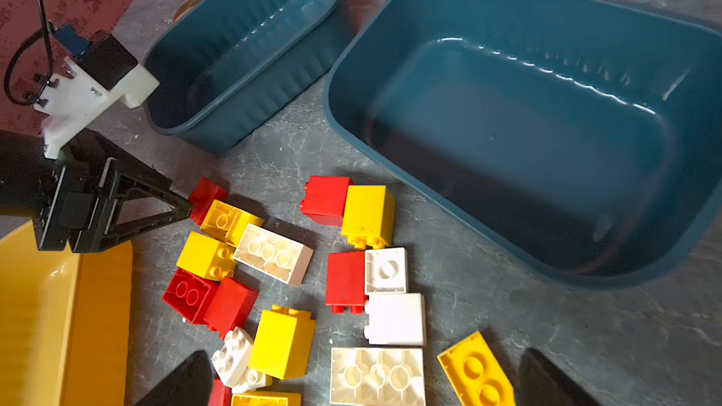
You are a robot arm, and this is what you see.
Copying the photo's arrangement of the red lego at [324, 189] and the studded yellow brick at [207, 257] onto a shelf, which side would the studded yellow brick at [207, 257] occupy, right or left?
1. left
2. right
1
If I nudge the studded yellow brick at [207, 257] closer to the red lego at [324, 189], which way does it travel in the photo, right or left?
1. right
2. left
1
